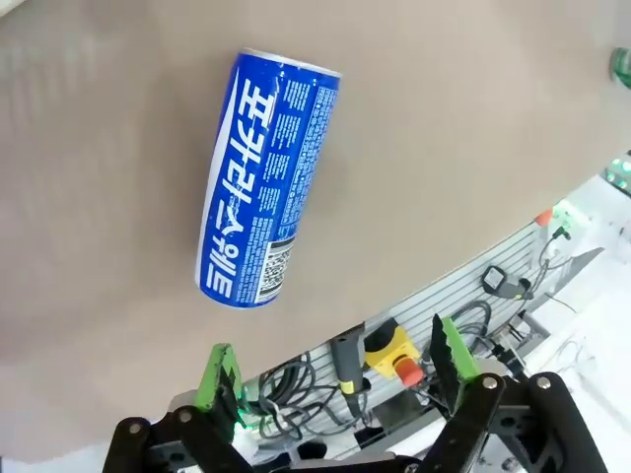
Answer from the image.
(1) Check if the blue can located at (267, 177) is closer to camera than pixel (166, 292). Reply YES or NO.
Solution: YES.
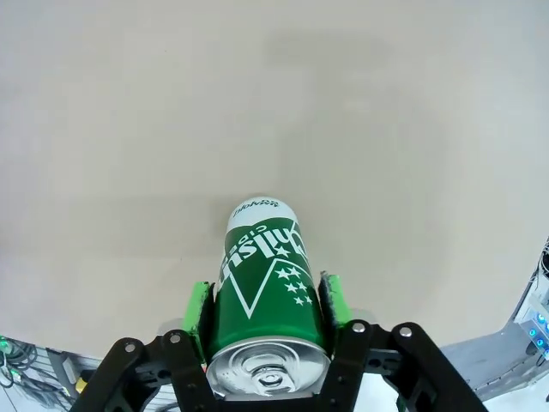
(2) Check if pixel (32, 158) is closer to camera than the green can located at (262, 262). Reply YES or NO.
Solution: NO.
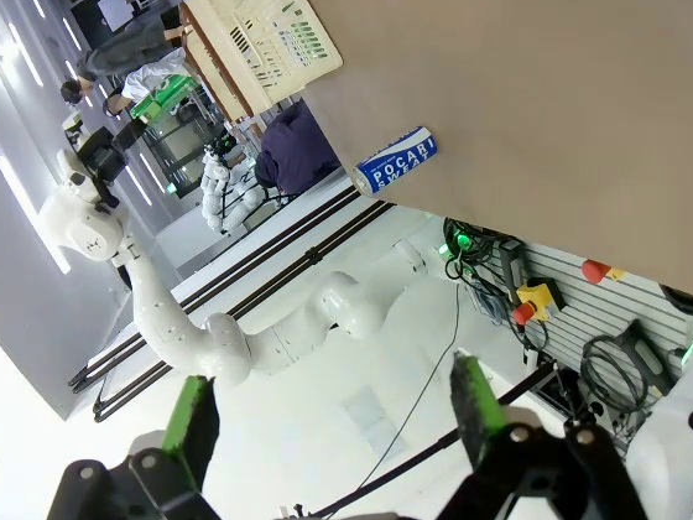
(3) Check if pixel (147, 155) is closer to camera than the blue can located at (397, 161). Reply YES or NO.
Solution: NO.
